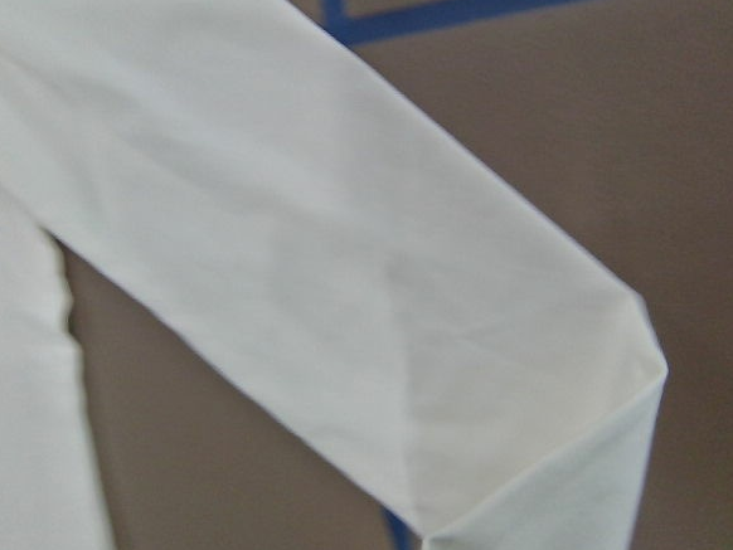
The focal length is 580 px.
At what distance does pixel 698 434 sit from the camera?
0.665ft

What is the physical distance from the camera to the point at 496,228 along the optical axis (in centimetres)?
21.7

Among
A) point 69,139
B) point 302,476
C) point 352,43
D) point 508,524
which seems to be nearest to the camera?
point 508,524

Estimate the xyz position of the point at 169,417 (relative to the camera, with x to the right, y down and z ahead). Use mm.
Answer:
(-90, 65, 268)

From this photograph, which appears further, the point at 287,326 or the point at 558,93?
the point at 287,326

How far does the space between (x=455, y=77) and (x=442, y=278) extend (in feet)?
0.249

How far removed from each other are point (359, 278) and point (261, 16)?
0.114 m

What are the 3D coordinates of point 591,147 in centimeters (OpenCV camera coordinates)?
(8.0, -4.5, 20.6)

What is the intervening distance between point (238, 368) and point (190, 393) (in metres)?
0.029

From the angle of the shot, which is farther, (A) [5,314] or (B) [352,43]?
(A) [5,314]

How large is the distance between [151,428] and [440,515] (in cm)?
13.7

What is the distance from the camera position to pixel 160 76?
254 mm

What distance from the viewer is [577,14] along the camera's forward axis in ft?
0.668

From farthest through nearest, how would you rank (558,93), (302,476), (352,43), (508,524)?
(302,476) > (352,43) > (558,93) > (508,524)

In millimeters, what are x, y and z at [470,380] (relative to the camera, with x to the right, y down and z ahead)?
(40, 41, 225)

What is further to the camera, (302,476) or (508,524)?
(302,476)

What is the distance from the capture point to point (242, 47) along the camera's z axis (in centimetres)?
24.2

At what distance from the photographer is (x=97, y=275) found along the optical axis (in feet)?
0.897

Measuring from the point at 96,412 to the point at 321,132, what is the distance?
17.2 cm

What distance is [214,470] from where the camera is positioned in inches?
10.36

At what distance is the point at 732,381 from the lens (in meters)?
0.199

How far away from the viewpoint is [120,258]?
0.267 meters

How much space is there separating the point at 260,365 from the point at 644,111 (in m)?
0.178
